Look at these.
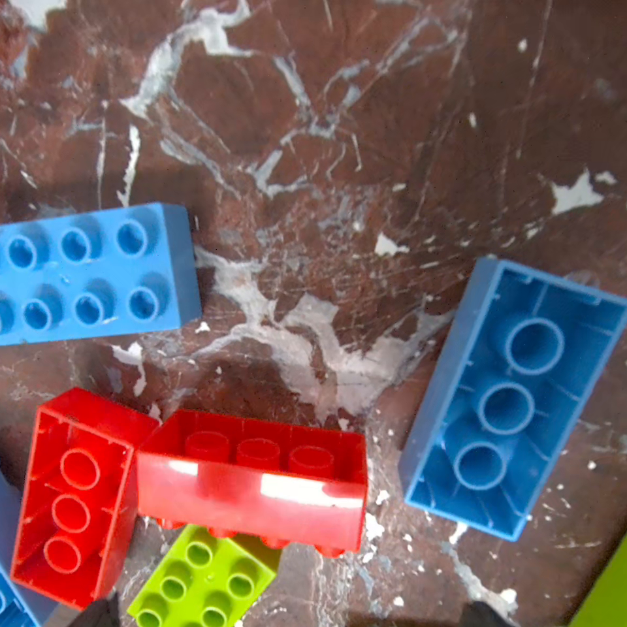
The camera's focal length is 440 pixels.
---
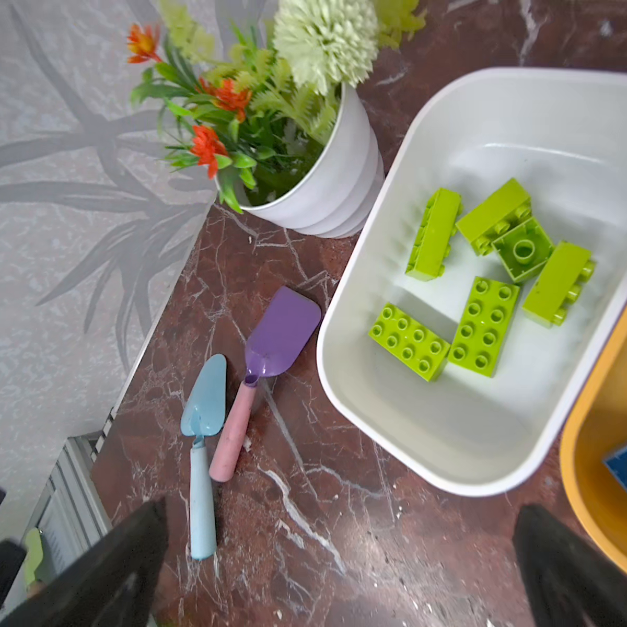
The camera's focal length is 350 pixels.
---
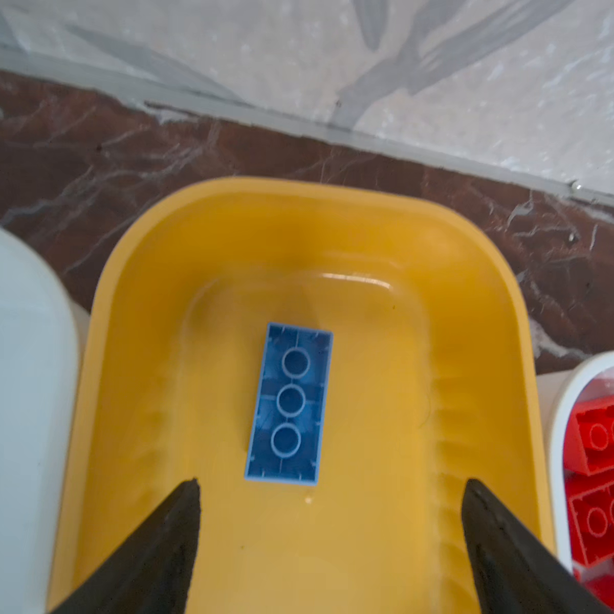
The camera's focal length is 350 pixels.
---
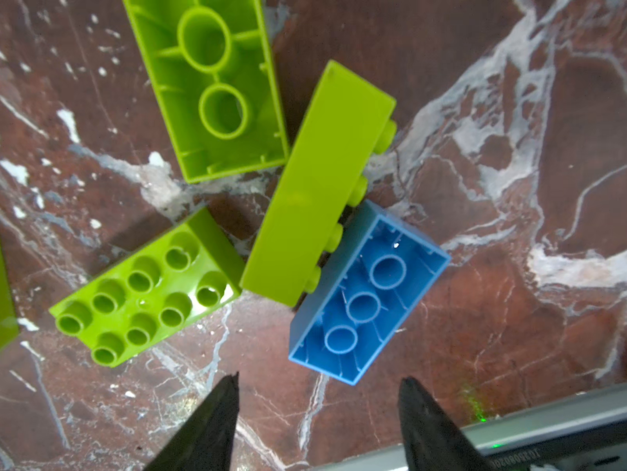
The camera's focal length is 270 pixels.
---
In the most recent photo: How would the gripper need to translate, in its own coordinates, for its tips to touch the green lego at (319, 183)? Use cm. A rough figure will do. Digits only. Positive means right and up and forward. 0, 7, 1
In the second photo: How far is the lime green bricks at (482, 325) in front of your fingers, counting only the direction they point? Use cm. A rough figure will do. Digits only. 16
